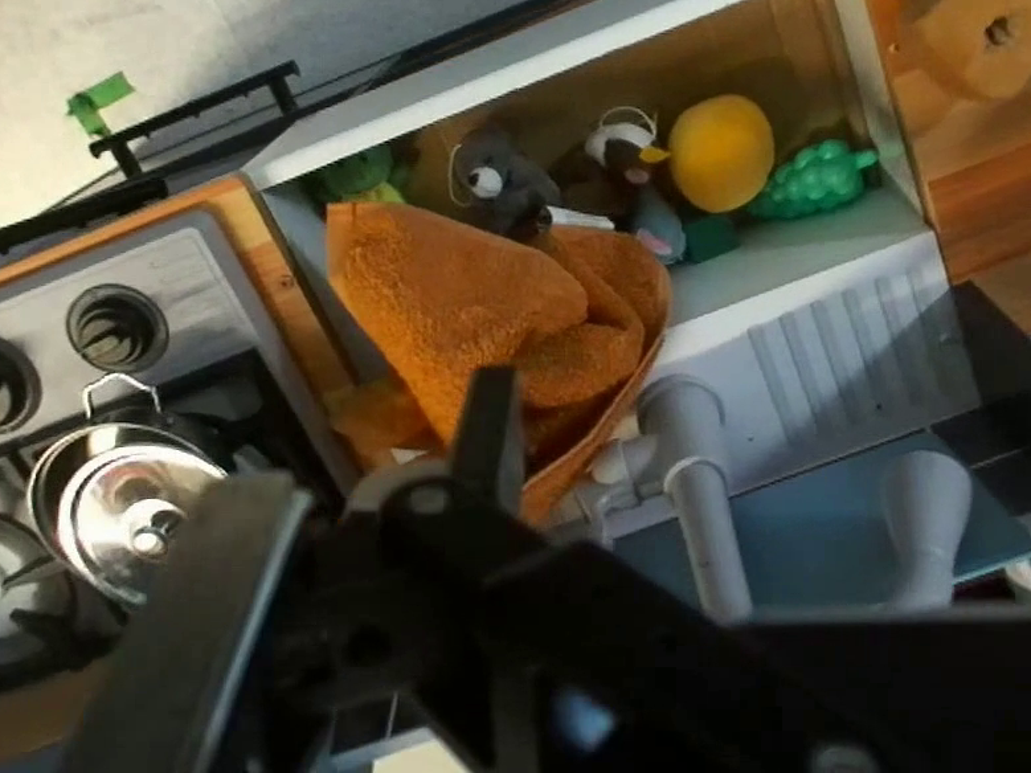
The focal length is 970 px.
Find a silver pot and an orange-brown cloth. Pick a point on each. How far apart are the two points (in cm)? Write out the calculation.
Silver pot: pixel (119, 479), depth: about 45.6 cm
Orange-brown cloth: pixel (466, 301), depth: about 42.5 cm
Difference in the image plane: about 18.8 cm
Depth difference = 45.6 - 42.5 = 3.1 cm
Distance = sqrt(difference in the image plane^2 + depth difference^2) = sqrt(18.8^2 + 3.1^2) = 19.1 cm
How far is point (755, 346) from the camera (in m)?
0.51
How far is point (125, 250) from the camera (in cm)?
46.2
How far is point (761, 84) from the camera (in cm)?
53.6
